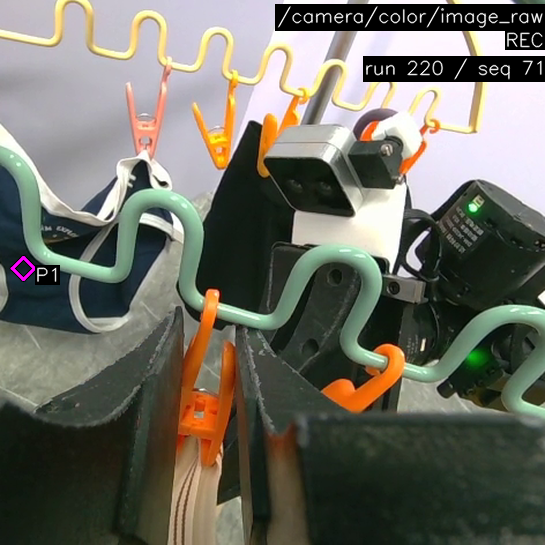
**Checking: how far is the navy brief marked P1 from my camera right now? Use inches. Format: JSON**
{"answer_in": 15.6}

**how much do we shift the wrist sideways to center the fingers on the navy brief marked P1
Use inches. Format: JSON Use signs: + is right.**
{"right_in": -7.0}

